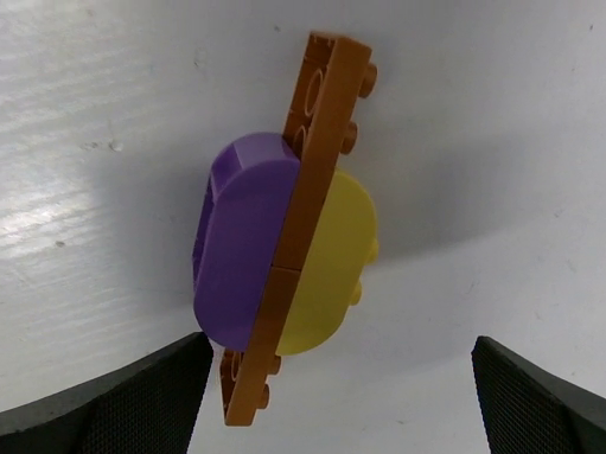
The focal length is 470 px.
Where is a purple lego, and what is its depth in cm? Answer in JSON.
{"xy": [253, 178], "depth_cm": 12.2}
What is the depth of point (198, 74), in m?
0.132
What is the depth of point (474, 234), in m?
0.191
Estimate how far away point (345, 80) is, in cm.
11.6
